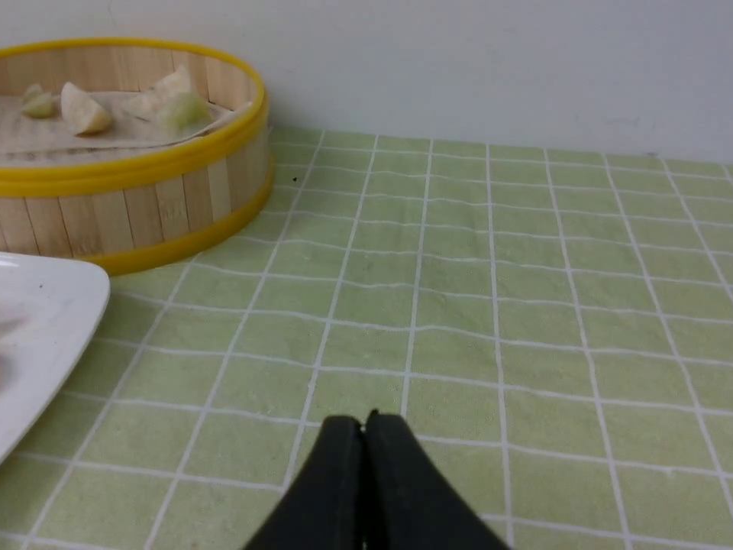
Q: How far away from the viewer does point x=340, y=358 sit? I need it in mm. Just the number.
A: 363
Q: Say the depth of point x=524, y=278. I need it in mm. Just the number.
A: 440
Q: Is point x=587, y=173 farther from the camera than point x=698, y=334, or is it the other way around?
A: point x=587, y=173
